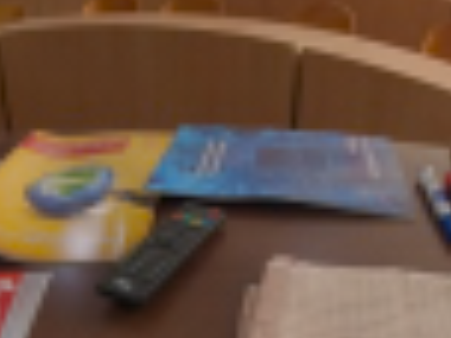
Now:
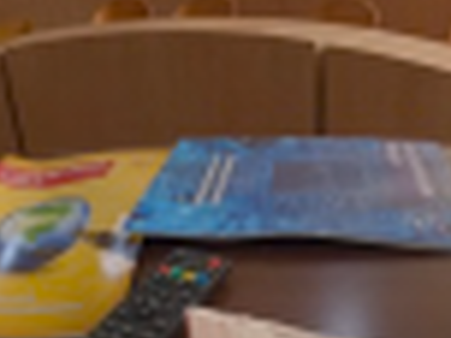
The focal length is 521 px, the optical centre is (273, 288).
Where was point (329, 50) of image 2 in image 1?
[306, 53]
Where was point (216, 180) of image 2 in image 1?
[213, 158]
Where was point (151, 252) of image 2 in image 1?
[165, 205]
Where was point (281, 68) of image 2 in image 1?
[261, 67]
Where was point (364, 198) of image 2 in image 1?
[327, 176]
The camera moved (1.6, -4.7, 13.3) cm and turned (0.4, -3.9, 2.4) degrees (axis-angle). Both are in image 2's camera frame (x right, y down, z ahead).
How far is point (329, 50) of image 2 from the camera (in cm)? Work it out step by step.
Same point in image 1: (306, 53)
Lens distortion: too large to triangulate
Estimated depth: about 158.2 cm
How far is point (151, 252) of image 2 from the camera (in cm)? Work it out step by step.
Same point in image 1: (165, 205)
Lens distortion: small
Without the rotation = (165, 205) rotated by (-0.4, 3.9, -2.4) degrees = (198, 213)
Disparity in x = 198 - 151 = 47 px
Pixels from centre = 198 - 273 = -75 px
Depth = (focal length * move right - pixels from centre * move ahead) / disparity = (521 * 1.6 - (-75) * 13.3) / 47 = (833.6 - (-997.5)) / 47 = 1831.1 / 47 = 39.0 cm
